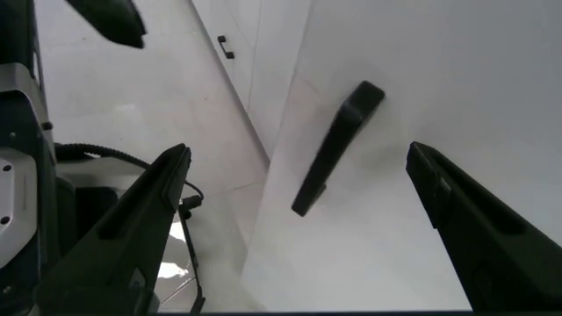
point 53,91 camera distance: 101.7 centimeters.
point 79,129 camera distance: 92.7 centimeters.
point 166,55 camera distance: 109.3 centimeters.
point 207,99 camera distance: 98.7 centimeters.
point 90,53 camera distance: 111.1 centimeters.
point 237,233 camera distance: 76.3 centimeters.
